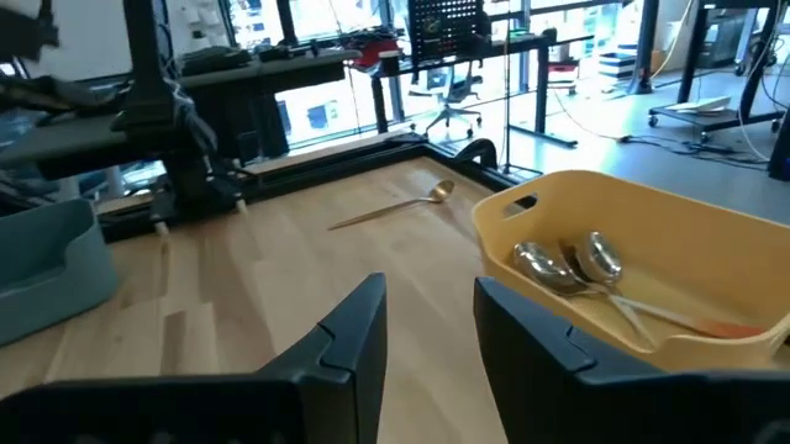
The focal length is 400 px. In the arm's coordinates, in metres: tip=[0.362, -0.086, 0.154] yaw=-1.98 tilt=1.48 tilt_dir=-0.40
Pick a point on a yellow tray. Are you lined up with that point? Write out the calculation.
Yellow tray: at (691, 228)
Spot straight below the gripper: below the picture
Error right in the picture ~ 0.204 m
Error up in the picture ~ 0.185 m
Picture right, in the arm's axes = (cos(yaw), sin(yaw)) = (cos(-1.98), sin(-1.98)) = (-0.398, -0.917)
Picture up, in the arm's axes = (-sin(yaw), cos(yaw)) = (0.917, -0.398)
Move = error right * picture right + error up * picture up = 0.204 * (-0.398, -0.917) + 0.185 * (0.917, -0.398) = (0.088, -0.261) m
Target = tip + move = (0.362, -0.086) + (0.088, -0.261) = (0.450, -0.347) m
Distance to move = sqrt(0.088**2 + (-0.261)**2) = 0.275 m
Lined up (within 0.02 m)? 0.275 >= 0.02, so no
